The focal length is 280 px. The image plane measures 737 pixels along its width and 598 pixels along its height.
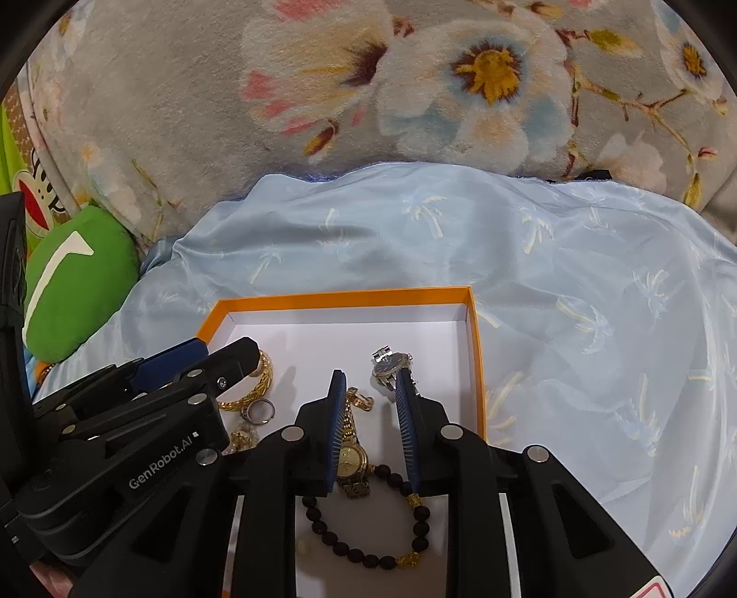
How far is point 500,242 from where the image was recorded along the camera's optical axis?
0.664 ft

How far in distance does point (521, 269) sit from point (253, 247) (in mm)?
267

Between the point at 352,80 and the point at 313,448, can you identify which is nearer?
the point at 313,448

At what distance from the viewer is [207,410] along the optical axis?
0.250 feet

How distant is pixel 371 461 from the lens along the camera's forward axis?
0.139 m

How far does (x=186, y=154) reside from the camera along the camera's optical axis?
0.932ft

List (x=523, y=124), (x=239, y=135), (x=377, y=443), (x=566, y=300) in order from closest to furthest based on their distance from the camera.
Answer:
(x=377, y=443) < (x=566, y=300) < (x=523, y=124) < (x=239, y=135)

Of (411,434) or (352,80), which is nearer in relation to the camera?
(411,434)

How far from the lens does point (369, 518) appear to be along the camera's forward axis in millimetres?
115

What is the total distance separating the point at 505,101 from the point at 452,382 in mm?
271

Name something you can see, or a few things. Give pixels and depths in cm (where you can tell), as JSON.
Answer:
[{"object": "dark bead bracelet", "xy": [364, 536]}, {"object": "box", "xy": [477, 350], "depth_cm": 14.3}, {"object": "silver watch", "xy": [392, 364]}, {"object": "gold watch", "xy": [353, 458], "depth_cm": 13.0}]

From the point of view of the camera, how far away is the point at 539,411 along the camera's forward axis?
5.20 inches

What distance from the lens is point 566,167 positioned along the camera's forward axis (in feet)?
0.841

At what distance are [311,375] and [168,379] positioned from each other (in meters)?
0.096

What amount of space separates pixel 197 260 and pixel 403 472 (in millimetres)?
348

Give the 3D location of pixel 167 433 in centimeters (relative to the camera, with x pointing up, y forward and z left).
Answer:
(-3.5, 6.0, 5.8)

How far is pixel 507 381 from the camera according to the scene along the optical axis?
0.499 ft

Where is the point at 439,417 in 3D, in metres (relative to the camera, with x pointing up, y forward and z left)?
(-0.035, 0.086, -0.022)
